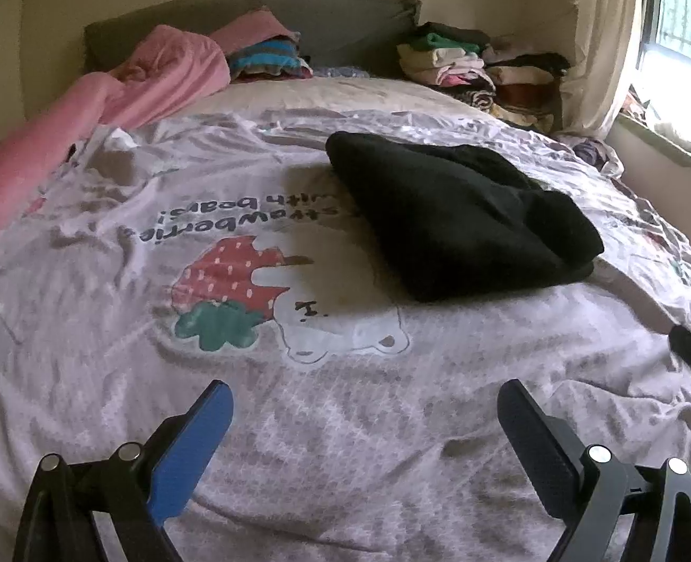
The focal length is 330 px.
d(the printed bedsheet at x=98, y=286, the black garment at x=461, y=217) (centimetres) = 27.0
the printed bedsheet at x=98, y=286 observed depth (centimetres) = 20.2
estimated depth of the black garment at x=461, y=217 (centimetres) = 19.7
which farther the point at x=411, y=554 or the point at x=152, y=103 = point at x=152, y=103
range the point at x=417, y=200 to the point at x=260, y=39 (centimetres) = 161.9
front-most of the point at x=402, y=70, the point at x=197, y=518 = point at x=197, y=518
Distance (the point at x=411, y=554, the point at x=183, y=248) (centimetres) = 25.8
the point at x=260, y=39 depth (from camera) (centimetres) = 125.0
